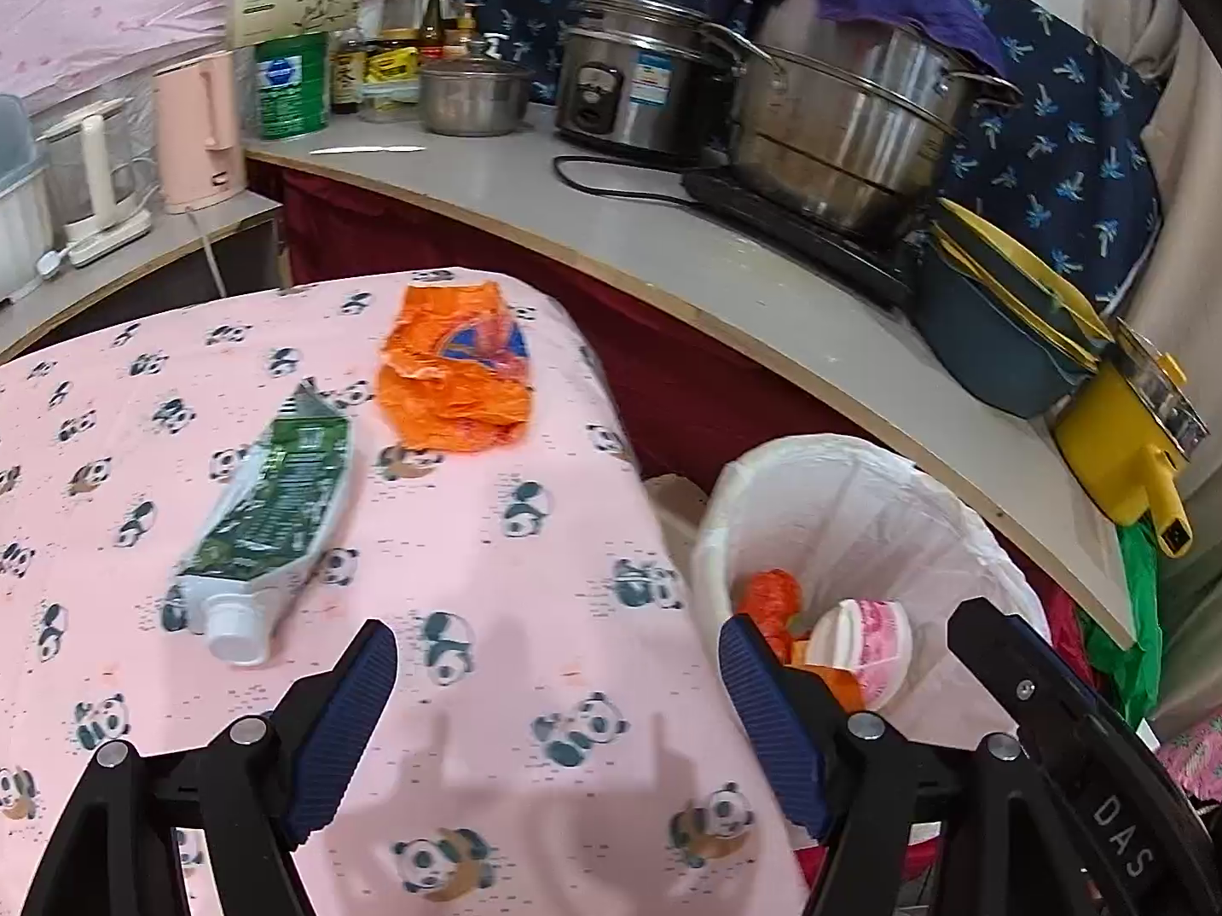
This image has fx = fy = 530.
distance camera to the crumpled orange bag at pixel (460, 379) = 28.6cm
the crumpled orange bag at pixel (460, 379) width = 9.2cm
